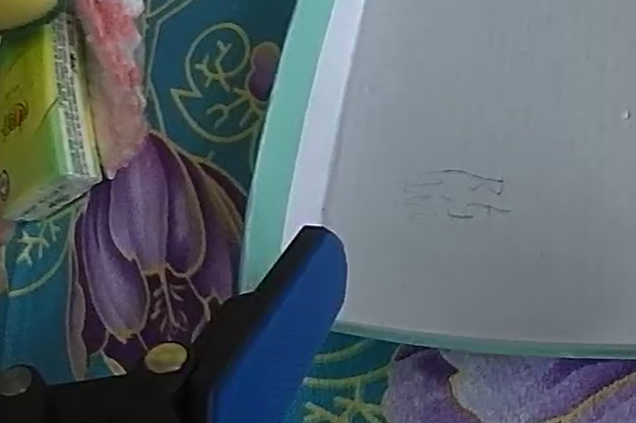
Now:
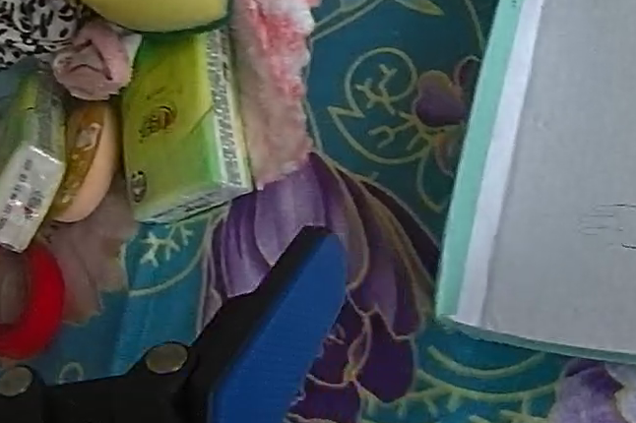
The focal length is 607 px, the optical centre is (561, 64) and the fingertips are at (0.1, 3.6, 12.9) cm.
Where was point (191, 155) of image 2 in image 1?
[41, 150]
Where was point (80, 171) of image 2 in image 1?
out of view
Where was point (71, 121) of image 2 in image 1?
out of view
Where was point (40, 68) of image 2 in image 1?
out of view
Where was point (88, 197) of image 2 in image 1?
out of view
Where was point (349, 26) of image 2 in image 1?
[191, 4]
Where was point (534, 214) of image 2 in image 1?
[357, 186]
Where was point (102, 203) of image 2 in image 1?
out of view
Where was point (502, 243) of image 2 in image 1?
[327, 218]
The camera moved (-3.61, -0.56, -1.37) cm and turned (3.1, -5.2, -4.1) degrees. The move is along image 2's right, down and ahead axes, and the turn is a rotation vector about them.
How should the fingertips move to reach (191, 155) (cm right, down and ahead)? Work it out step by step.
Match in image 1: (41, 150)
Lens distortion: too large to triangulate
Depth ≈ 16.4 cm
Right of the camera ≈ -11.7 cm
Down from the camera ≈ 2.9 cm
Offset = (right, down, depth) - fingertips = (-11.7, 2.9, 16.4) - (0.1, 3.6, 12.9) = (-11.8, -0.7, 3.5) cm
Between the fingers? no
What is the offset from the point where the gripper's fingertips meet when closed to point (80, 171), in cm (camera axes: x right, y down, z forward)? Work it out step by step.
Match in image 1: out of view, so can't triangulate
Depth ≈ 16.8 cm
Right of the camera ≈ -17.6 cm
Down from the camera ≈ 3.9 cm
Offset = (right, down, depth) - fingertips = (-17.6, 3.9, 16.8) - (0.1, 3.6, 12.9) = (-17.7, 0.3, 3.9) cm
Between the fingers? no
